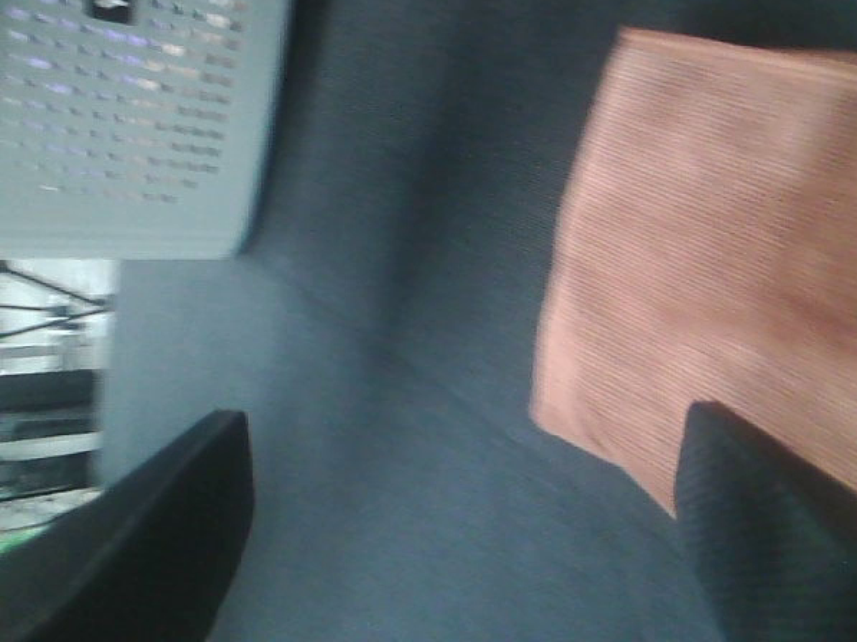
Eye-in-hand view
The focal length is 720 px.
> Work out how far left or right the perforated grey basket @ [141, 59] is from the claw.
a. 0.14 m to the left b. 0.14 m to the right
a. 0.14 m to the left
